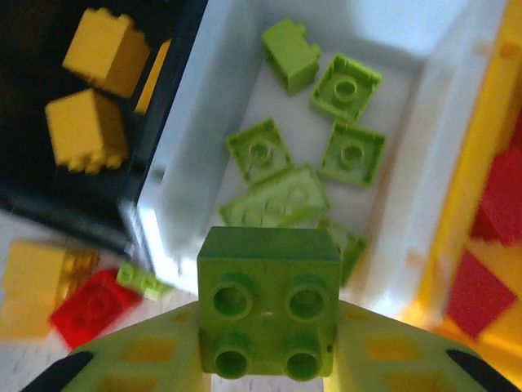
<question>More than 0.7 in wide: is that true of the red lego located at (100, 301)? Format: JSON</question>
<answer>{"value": true}</answer>
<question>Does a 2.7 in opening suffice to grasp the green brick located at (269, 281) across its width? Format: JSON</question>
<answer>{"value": true}</answer>
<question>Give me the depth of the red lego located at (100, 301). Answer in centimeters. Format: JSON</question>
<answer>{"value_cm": 19.9}</answer>
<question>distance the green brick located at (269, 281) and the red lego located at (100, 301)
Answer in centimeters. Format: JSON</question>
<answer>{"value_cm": 17.1}</answer>
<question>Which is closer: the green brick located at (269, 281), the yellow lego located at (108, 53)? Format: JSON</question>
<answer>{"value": "green brick"}</answer>
